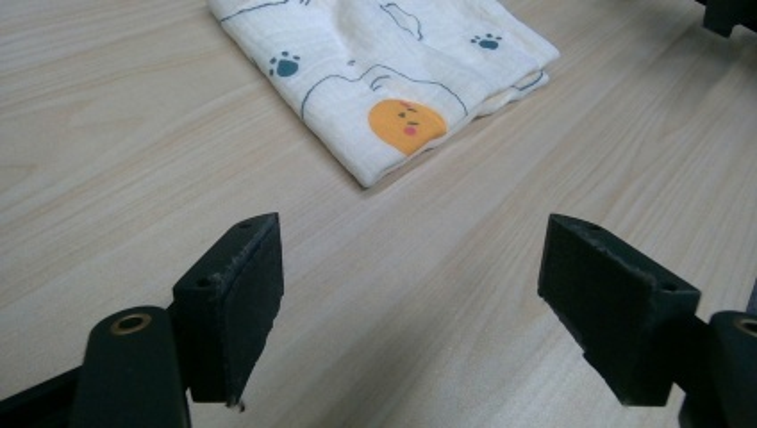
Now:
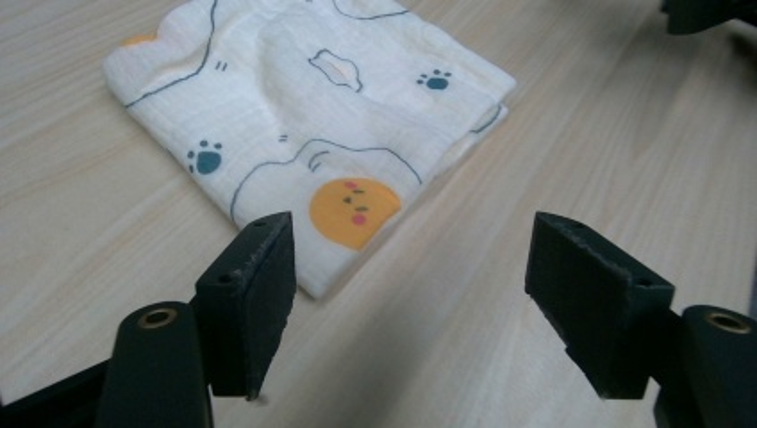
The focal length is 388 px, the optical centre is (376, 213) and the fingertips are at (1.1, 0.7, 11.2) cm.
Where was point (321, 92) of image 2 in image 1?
[389, 30]
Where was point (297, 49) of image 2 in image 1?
out of view
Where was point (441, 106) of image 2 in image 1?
[490, 62]
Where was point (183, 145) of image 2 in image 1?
[267, 53]
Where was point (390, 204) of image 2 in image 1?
[437, 126]
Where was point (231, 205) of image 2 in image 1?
[302, 102]
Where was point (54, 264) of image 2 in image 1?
[149, 127]
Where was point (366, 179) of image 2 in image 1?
[419, 104]
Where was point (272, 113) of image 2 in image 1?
[343, 43]
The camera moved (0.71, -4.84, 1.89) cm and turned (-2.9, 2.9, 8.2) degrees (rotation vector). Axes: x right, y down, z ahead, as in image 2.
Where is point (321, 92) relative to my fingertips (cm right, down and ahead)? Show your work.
Same point in image 1: (389, 30)
Lens distortion: small
Without the rotation = (389, 30) rotated by (2.9, -2.9, -8.2) degrees = (341, 7)
Parallax in y = 7 - 92 = -85 px
Pixels from centre = 7 - 213 = -206 px
Depth = (focal length * move down - pixels from centre * move ahead) / parallax = (388 * (-4.84) - (-206) * 1.89) / (-85) = (-1877.92 - (-389.34)) / (-85) = -1488.58 / (-85) = 17.5 cm
Right of the camera = (x - centre x) * depth / focal length = (321 - 376) * 17.5 / 388 = -2.5 cm
Down from the camera = (y - centre y) * depth / focal length = (92 - 213) * 17.5 / 388 = -5.5 cm
Offset = (right, down, depth) - fingertips = (-2.5, -5.5, 17.5) - (1.1, 0.7, 11.2) = (-3.6, -6.2, 6.3) cm
Would the fingertips close on that exact spot? no
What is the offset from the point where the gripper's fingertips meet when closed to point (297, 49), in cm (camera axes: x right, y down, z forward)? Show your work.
Same point in image 1: out of view, so can't triangulate
Depth by eye ≈ 18.5 cm
Right of the camera = (x - centre x) * depth / focal length = (297 - 376) * 18.5 / 388 = -3.8 cm
Down from the camera = (y - centre y) * depth / focal length = (49 - 213) * 18.5 / 388 = -7.8 cm
Offset = (right, down, depth) - fingertips = (-3.8, -7.8, 18.5) - (1.1, 0.7, 11.2) = (-4.9, -8.5, 7.3) cm
Would the fingertips close on that exact spot? no
